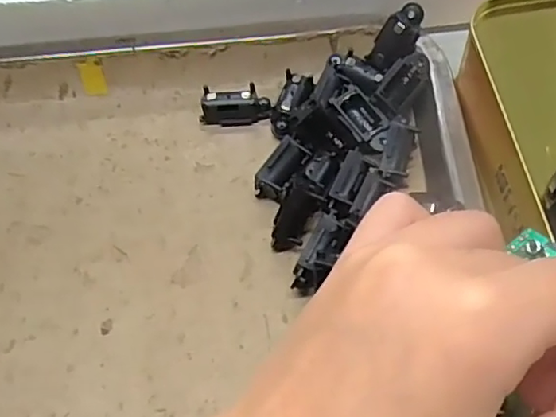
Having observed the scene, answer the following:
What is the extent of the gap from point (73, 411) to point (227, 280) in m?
0.080

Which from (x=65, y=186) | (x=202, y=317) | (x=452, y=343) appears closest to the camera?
(x=452, y=343)

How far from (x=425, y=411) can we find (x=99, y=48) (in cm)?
25.7

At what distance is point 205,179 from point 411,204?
13.3cm

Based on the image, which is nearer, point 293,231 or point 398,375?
point 398,375

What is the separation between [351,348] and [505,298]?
0.122ft

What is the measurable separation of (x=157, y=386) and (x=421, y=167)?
15.4 cm

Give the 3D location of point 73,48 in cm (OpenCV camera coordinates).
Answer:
(-10.5, -8.3, 30.9)

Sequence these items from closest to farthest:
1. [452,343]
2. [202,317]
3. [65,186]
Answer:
[452,343], [202,317], [65,186]

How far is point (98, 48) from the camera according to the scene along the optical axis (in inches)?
12.16

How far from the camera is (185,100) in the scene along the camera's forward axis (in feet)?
1.020

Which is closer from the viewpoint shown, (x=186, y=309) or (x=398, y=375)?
(x=398, y=375)

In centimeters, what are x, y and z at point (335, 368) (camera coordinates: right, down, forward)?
(1.4, 3.8, 13.7)

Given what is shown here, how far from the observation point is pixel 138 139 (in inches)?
11.78

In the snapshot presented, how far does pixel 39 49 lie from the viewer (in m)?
0.310

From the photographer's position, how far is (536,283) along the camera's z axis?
0.130 metres

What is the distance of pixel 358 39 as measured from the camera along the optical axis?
29.8 centimetres

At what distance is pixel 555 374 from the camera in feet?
0.547

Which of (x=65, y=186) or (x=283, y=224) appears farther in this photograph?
(x=65, y=186)

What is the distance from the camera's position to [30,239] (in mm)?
280

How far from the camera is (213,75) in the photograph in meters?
0.308

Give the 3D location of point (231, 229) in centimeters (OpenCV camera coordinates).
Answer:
(-2.1, 1.0, 27.0)

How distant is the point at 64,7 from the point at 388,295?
9.32 inches
